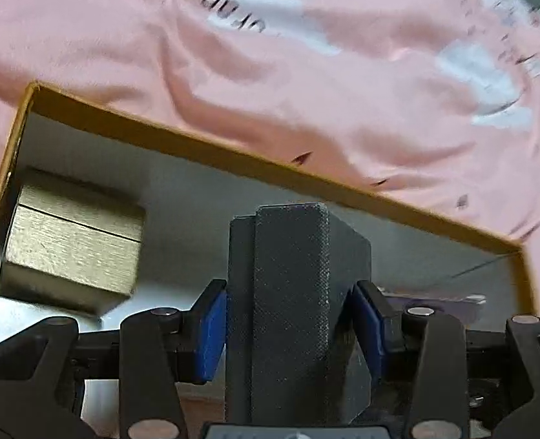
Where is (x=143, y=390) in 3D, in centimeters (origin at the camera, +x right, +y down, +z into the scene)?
(-2.1, 2.9, 7.6)

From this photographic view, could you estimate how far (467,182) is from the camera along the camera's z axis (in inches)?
18.41

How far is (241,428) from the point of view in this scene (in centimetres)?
6.6

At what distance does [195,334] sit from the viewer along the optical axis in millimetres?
108

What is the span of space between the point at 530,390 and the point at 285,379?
0.236 feet

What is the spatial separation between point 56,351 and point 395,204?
0.177 m

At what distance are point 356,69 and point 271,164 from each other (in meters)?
0.247

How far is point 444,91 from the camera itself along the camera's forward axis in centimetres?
49.3

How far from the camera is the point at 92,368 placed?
93 mm

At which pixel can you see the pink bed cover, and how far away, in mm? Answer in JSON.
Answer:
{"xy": [101, 4], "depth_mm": 275}

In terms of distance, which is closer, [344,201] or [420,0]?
[344,201]

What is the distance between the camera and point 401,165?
0.415 metres

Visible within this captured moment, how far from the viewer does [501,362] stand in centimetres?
9.0

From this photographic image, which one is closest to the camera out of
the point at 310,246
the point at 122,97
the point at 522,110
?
the point at 310,246

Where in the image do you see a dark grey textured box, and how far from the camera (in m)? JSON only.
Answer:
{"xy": [295, 295], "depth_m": 0.130}

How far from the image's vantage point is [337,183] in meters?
0.206

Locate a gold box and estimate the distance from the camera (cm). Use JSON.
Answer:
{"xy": [72, 246], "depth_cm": 18.8}

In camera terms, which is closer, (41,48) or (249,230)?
(249,230)

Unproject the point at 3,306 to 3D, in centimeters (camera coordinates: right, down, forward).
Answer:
(-11.7, 4.0, 18.6)

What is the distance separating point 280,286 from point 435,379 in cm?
6.3
